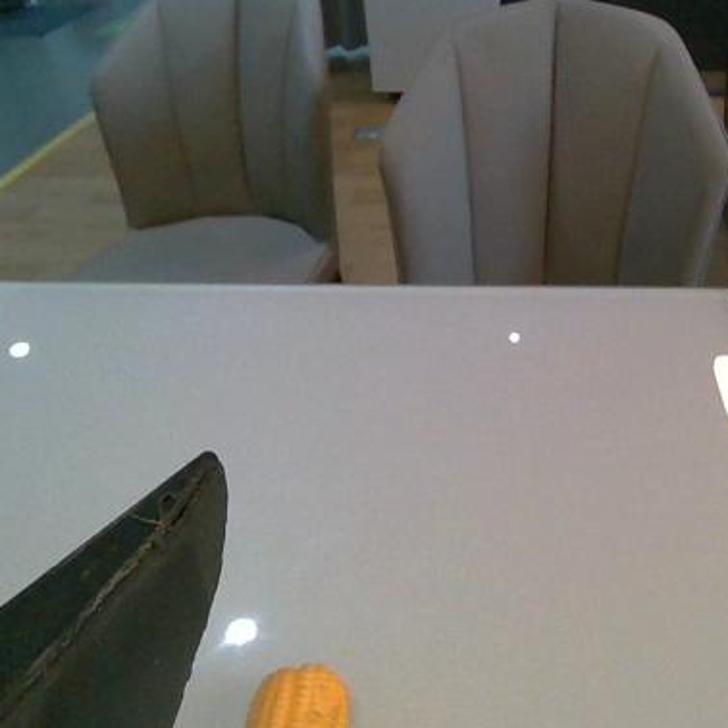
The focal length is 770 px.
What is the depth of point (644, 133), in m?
1.023
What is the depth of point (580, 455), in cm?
60.4
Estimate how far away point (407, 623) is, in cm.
47.5
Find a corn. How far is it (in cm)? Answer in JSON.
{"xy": [293, 719], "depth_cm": 35.7}
